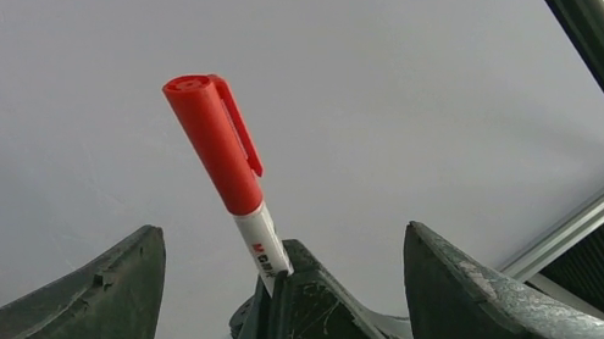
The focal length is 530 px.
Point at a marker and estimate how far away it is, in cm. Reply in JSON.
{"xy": [199, 96], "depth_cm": 12.4}
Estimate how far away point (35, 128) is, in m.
0.752
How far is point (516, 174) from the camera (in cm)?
81.4
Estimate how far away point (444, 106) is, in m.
0.791
